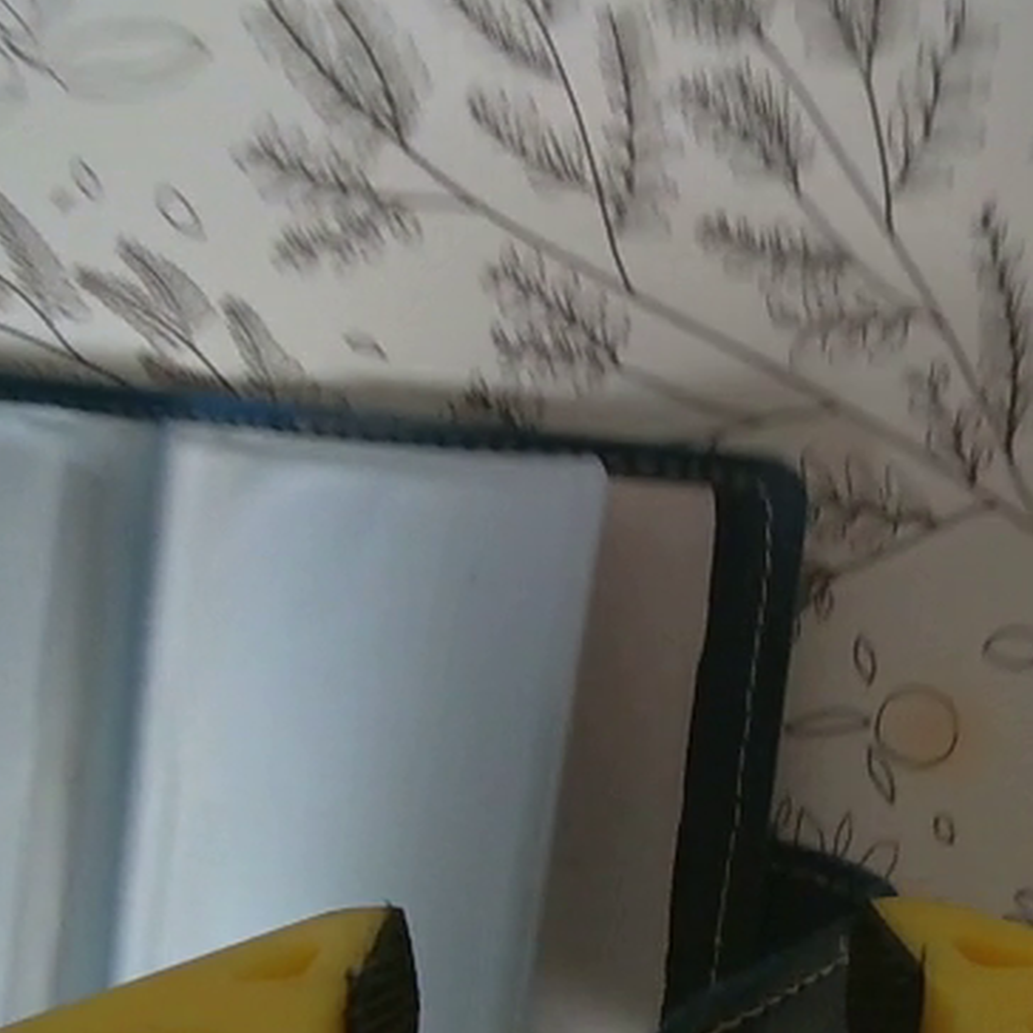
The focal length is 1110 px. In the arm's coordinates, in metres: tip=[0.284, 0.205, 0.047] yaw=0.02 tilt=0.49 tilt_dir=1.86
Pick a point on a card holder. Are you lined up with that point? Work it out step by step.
Card holder: pixel (761, 909)
Spot straight below the gripper: (673, 854)
Offset right in the image ≈ 0.010 m
Offset up in the image ≈ -0.006 m
Image right, in the arm's axes = (cos(yaw), sin(yaw)) = (cos(0.02), sin(0.02)) = (1.000, 0.020)
Image up, in the arm's axes = (-sin(yaw), cos(yaw)) = (-0.020, 1.000)
Move = offset right × image right + offset up × image up = 0.010 × (1.000, 0.020) + (-0.006) × (-0.020, 1.000) = (0.010, -0.006) m
New position = tip + move = (0.284, 0.205) + (0.010, -0.006) = (0.294, 0.199) m
Length of the move = √(0.010² + (-0.006)²) = 0.012 m
Lined up (within 0.02 m)? 0.012 < 0.02, so yes
